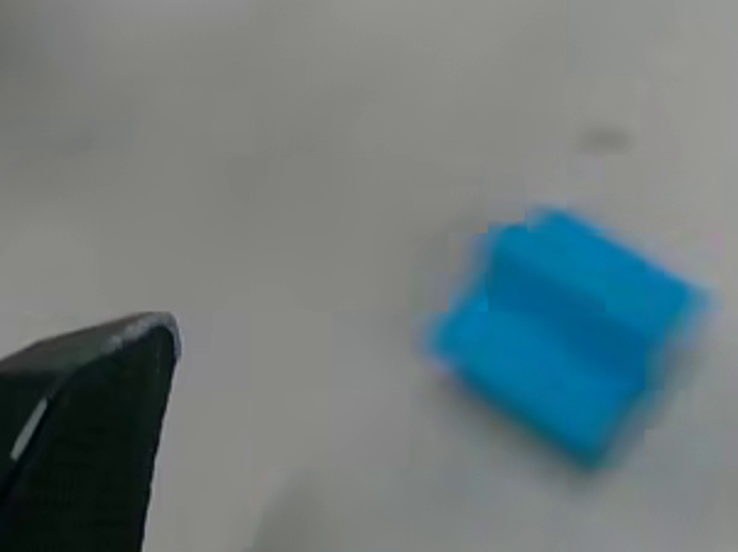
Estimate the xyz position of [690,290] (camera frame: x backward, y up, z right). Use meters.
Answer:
(-0.139, -0.002, 0.047)

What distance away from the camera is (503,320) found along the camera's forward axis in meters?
0.149

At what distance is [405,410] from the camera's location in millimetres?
155

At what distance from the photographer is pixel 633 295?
0.139 m

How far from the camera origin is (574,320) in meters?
0.143

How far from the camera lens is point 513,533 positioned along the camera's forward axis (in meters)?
0.141

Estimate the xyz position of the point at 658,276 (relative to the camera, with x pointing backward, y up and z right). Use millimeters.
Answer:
(-141, 0, 43)

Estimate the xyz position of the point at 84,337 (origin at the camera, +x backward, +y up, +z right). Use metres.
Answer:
(-0.093, -0.006, -0.027)

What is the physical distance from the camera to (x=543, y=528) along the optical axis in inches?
5.53

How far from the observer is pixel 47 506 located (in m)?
0.069

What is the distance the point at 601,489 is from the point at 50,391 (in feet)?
0.308

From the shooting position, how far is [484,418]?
0.153 metres

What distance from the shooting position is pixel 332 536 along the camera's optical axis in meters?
0.144
